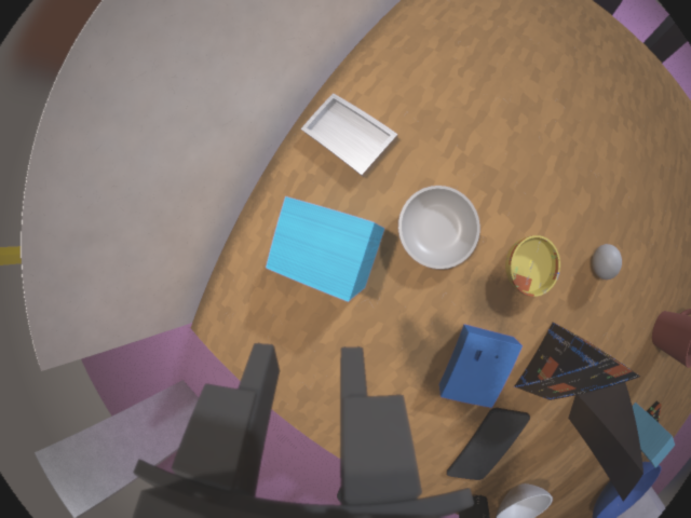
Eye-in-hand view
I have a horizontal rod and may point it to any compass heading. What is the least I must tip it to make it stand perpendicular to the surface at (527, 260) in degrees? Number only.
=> 90
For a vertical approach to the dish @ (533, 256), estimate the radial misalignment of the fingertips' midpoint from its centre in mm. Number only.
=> 181
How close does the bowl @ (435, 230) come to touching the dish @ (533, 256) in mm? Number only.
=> 43
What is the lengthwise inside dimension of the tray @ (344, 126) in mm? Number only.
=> 93
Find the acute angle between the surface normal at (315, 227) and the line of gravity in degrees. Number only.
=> 0
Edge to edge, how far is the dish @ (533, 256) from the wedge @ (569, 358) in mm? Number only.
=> 49
